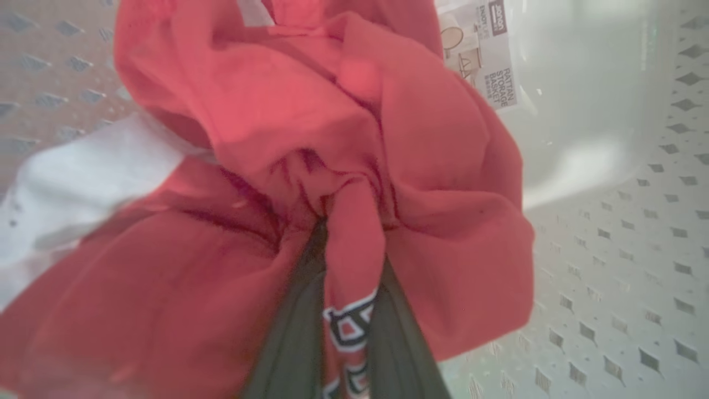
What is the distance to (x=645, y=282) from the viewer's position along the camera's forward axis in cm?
12.3

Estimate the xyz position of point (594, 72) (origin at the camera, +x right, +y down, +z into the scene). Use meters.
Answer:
(0.133, -0.066, 0.144)

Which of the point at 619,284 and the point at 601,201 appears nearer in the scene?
the point at 619,284

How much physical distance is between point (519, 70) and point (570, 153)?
0.200 feet

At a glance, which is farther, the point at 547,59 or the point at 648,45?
the point at 547,59

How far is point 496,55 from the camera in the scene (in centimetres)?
15.3

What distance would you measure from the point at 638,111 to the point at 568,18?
6.1 cm

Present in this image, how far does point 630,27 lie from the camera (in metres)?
0.124

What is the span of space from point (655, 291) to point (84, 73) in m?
0.261

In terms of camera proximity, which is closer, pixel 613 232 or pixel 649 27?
pixel 649 27

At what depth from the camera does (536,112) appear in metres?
0.161

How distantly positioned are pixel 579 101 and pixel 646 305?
111 millimetres

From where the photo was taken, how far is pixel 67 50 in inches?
3.66

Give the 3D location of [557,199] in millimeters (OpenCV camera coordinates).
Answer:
(133, 5, 174)

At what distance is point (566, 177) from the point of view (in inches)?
6.68

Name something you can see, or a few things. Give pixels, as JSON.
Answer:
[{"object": "clothes", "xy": [277, 138]}]

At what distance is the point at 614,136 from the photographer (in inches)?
5.83

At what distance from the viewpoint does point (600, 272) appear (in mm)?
141
